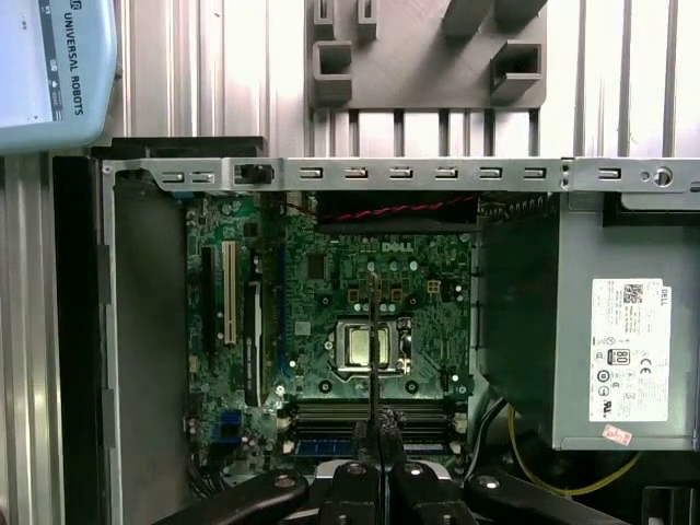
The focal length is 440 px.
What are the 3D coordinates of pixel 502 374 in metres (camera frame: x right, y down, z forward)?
(0.113, 0.078, 0.317)

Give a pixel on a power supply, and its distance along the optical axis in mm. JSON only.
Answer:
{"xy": [623, 350], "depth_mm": 230}

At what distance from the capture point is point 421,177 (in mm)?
212

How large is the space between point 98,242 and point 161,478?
0.610 feet

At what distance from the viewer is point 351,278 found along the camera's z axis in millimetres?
372

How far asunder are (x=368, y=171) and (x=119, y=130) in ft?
0.92

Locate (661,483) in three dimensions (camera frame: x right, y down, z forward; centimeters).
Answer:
(17.5, 12.1, 24.1)

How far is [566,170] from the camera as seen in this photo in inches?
8.38

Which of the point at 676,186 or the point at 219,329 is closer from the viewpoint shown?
the point at 676,186

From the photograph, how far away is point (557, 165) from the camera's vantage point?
212 mm

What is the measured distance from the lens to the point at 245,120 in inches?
15.00

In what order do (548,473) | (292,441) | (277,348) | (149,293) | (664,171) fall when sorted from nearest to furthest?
1. (664,171)
2. (149,293)
3. (277,348)
4. (292,441)
5. (548,473)

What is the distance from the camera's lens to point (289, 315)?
37.5 centimetres

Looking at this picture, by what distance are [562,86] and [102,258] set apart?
0.38 m

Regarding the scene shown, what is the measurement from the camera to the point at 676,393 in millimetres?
231

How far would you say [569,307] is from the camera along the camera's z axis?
23.0 centimetres

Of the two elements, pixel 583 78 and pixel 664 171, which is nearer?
pixel 664 171

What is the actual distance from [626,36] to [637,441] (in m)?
0.34
